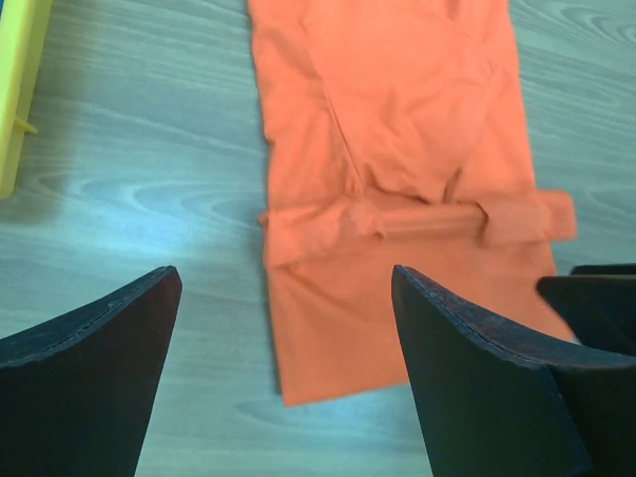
- How far is the orange cloth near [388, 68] from where the picture was taken?
- Roughly 0.342 m
- Sideways adjustment for the orange cloth?
- 0.079 m to the right
